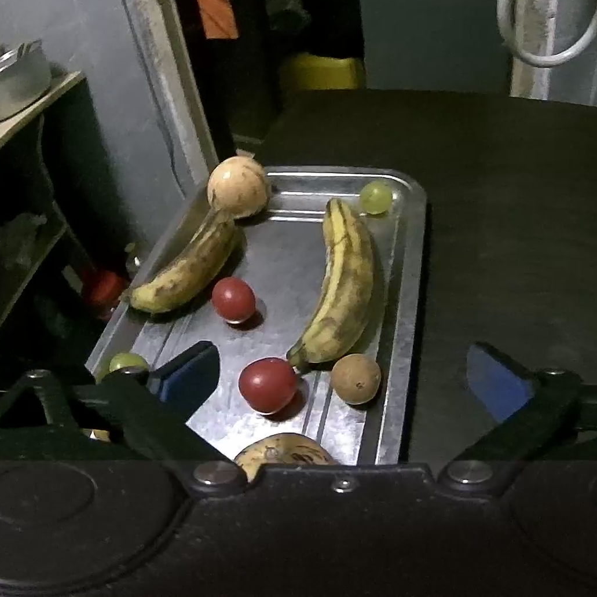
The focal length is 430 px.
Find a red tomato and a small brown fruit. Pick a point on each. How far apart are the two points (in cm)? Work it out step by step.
Red tomato: pixel (268, 386), depth: about 22.1 cm
Small brown fruit: pixel (355, 378), depth: about 22.1 cm
Difference across the image: about 4.7 cm
Depth difference = 22.1 - 22.1 = 0.0 cm
Distance = sqrt(difference across the image^2 + depth difference^2) = sqrt(4.7^2 + 0.0^2) = 4.7 cm
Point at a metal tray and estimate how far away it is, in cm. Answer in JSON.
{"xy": [411, 285], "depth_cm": 27.5}
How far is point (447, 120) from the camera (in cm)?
45.1
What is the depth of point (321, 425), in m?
0.227
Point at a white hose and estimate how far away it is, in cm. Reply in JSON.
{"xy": [506, 0], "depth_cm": 50.6}
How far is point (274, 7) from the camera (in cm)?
144.9
